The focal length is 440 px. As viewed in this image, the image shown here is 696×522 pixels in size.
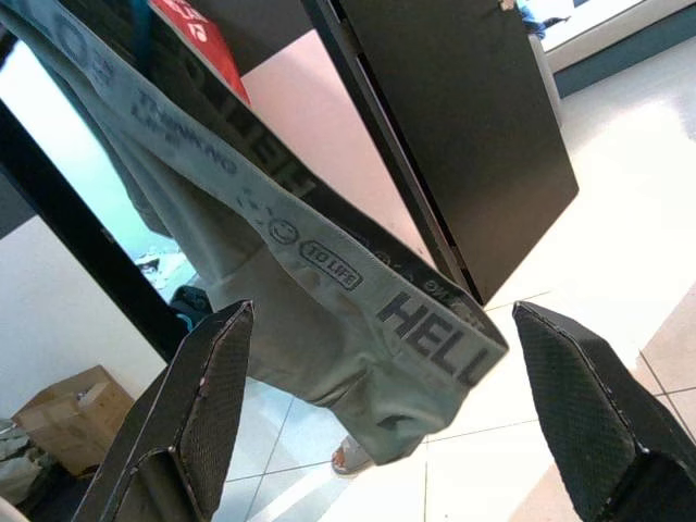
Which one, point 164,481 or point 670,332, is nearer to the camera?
point 164,481

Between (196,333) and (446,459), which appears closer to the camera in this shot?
(196,333)

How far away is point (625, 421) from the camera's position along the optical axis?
7.1 cm

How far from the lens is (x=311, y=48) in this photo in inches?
40.89

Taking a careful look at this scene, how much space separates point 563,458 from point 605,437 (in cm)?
2.0

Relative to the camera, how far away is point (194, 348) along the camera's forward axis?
8.8cm

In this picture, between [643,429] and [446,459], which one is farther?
[446,459]

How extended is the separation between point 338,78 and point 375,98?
0.120 m

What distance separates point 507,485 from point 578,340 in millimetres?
971

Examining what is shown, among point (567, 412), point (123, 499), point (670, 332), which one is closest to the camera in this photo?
point (123, 499)

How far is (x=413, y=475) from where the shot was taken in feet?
3.351

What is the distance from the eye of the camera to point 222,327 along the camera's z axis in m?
0.094

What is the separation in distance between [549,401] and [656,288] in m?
1.221

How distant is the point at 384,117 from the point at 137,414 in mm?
1141

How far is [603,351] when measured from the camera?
8.7cm

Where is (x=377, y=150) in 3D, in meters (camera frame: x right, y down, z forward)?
(0.073, -0.258, 1.107)

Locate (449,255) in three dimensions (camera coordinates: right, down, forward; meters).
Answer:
(0.283, 0.005, 1.235)

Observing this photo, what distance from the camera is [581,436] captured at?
0.083 m

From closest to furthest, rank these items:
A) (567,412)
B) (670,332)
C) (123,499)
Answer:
(123,499) < (567,412) < (670,332)

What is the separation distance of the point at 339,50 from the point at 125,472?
112.0cm

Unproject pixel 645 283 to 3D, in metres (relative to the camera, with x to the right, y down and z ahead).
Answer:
(0.756, 0.078, 1.113)

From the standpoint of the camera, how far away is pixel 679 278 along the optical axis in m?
1.073

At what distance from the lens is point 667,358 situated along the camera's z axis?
936 millimetres
